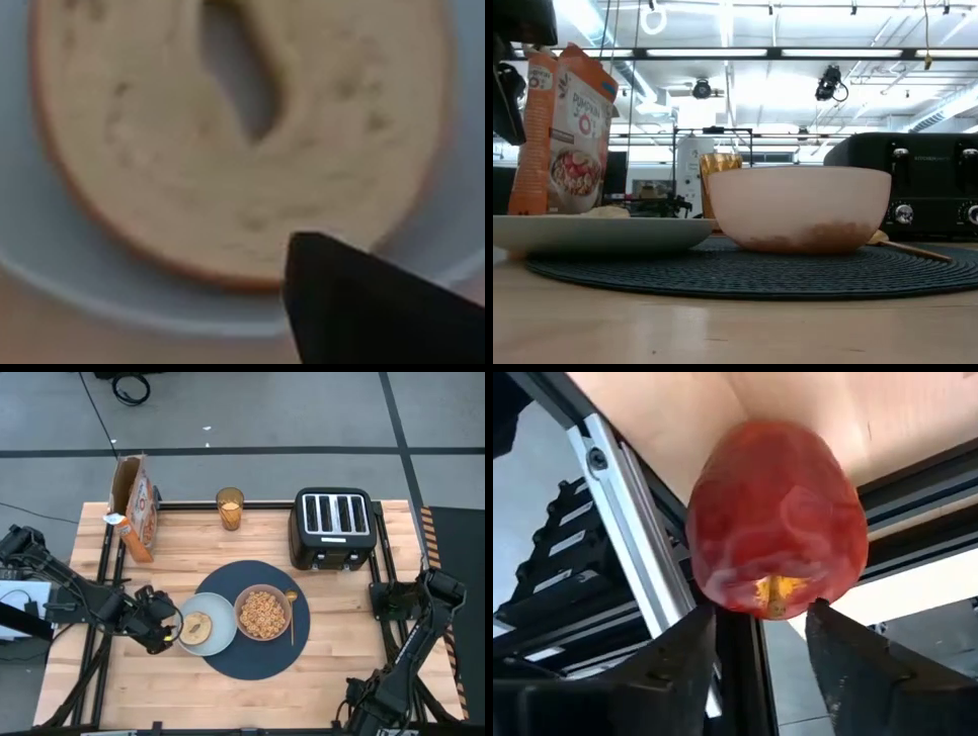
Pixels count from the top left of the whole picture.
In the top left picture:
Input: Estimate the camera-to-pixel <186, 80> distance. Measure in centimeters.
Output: 18.0 centimetres
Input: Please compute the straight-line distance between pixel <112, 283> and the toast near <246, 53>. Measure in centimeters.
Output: 6.3 centimetres
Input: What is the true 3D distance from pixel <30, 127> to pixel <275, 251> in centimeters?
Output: 6.9 centimetres
